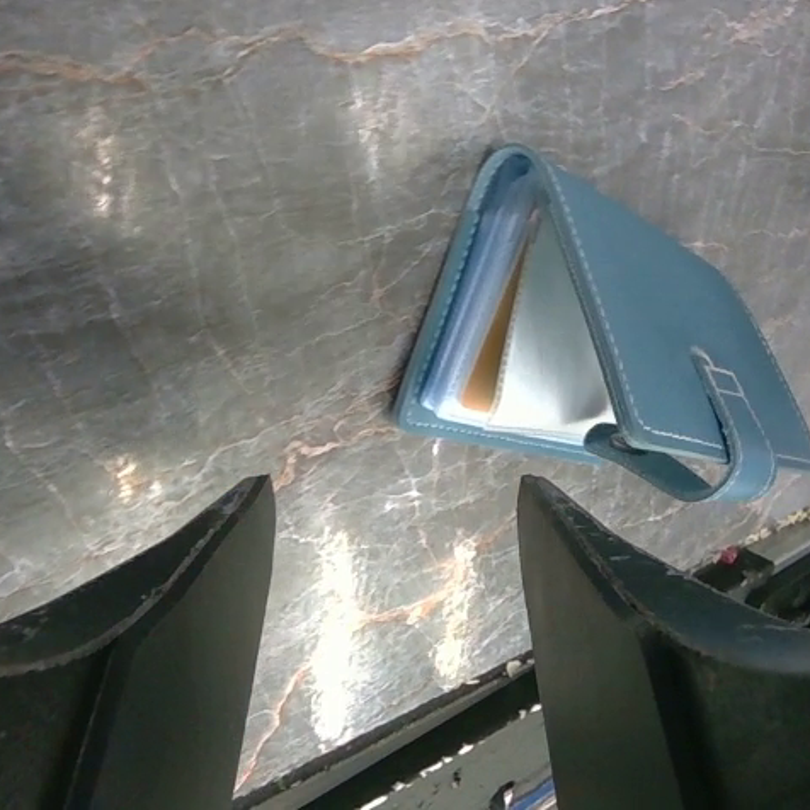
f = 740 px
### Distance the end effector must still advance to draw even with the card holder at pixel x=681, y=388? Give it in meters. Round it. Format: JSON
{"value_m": 0.03}

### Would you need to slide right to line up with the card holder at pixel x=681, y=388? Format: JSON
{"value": true}

